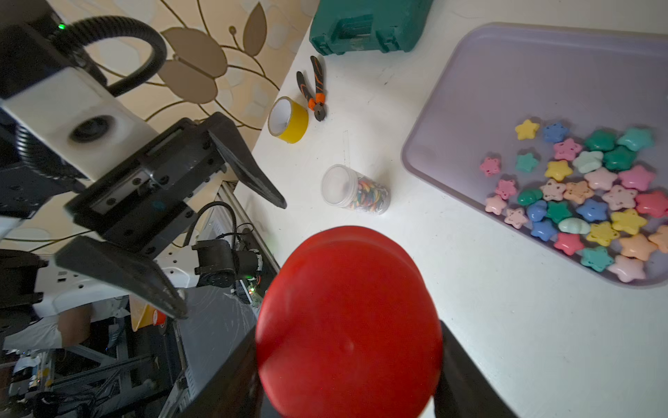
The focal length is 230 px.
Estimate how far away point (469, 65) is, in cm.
34.7
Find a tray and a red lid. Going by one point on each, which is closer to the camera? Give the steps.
Tray: pixel (588, 79), depth ≈ 26.7 cm
Red lid: pixel (349, 338), depth ≈ 8.2 cm
Comparison: 8.2 < 26.7
Closer to the camera: red lid
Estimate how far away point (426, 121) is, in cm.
37.6
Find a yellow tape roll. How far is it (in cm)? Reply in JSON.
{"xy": [288, 115], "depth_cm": 57.0}
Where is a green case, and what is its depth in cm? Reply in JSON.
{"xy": [353, 25], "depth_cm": 45.1}
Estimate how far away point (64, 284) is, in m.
0.342
